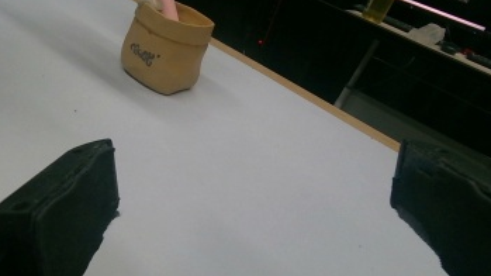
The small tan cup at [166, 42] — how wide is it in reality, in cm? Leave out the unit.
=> 7.8
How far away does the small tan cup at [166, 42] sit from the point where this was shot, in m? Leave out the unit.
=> 0.286
